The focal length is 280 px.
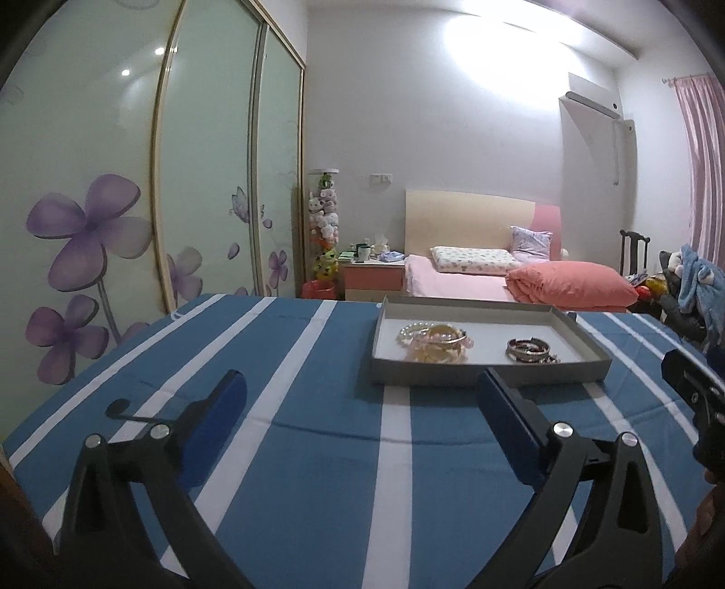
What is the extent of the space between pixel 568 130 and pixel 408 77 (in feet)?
5.378

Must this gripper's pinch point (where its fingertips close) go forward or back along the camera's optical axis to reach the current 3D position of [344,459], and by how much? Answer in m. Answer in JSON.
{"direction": "forward", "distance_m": 0.071}

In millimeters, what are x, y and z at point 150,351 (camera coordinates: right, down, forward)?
(-326, 87, 332)

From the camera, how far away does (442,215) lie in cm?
216.1

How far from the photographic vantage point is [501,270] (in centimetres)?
179.7

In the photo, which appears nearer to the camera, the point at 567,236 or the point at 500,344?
the point at 500,344

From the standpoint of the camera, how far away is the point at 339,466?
19.4cm

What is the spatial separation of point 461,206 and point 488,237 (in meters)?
0.349

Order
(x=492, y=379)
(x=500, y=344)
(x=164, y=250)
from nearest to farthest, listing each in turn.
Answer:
(x=492, y=379), (x=500, y=344), (x=164, y=250)

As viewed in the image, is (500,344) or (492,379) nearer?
(492,379)

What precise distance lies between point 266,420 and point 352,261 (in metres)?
1.905

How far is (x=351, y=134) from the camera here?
2086 mm

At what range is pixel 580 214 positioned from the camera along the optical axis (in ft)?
6.631

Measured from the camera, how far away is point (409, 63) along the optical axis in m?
1.809

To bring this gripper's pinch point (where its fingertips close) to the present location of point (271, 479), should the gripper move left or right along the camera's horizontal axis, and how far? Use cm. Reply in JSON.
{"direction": "left", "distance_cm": 7.1}

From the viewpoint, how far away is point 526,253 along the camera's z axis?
6.599 feet

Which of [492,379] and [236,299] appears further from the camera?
[236,299]

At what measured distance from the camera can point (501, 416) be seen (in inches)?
3.20

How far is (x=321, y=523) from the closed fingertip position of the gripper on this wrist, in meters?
0.126

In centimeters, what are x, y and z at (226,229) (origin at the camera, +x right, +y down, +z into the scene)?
(-68.0, -32.8, 125.5)

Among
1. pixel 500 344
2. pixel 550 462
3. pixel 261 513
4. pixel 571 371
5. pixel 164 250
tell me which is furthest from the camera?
pixel 164 250

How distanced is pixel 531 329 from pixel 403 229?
1981 millimetres

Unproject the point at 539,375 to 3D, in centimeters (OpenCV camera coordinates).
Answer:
(20.8, 9.4, 26.8)

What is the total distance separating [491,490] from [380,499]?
87 mm

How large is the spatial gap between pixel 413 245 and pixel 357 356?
6.573 ft

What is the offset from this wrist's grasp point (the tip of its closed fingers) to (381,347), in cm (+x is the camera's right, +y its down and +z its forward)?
(2.8, 3.6, 24.6)

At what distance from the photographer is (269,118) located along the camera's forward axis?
149.6 cm
